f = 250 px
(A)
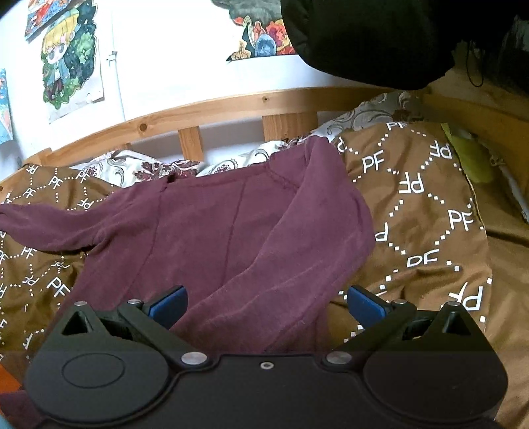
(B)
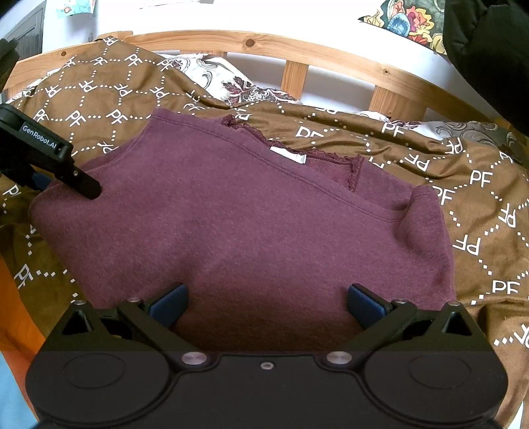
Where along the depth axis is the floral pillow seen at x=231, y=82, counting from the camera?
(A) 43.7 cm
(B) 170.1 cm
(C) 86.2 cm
A

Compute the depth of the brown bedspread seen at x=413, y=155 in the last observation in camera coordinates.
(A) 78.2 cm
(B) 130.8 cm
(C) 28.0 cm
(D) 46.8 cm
C

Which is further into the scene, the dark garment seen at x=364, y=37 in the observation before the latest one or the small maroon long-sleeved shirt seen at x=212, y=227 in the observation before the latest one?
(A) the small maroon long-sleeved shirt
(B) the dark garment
A

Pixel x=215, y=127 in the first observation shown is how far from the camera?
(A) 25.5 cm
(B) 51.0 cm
B

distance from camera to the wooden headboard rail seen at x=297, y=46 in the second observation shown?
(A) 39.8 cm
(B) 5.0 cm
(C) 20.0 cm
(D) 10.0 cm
A

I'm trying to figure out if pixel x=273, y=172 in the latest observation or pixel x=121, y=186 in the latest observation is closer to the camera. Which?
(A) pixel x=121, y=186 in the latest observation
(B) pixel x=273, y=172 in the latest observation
A

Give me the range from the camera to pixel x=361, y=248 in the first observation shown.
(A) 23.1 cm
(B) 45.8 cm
A

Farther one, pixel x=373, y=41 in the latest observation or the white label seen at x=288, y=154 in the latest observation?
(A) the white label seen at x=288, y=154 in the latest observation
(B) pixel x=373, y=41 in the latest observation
B

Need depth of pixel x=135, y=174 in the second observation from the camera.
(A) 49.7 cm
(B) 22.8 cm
B

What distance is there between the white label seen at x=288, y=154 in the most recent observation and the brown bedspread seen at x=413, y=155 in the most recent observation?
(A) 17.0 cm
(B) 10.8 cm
A

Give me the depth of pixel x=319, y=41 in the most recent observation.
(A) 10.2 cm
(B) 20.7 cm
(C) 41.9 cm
C

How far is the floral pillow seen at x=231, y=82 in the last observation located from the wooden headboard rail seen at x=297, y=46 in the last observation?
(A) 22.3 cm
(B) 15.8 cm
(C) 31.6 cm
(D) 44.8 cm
B

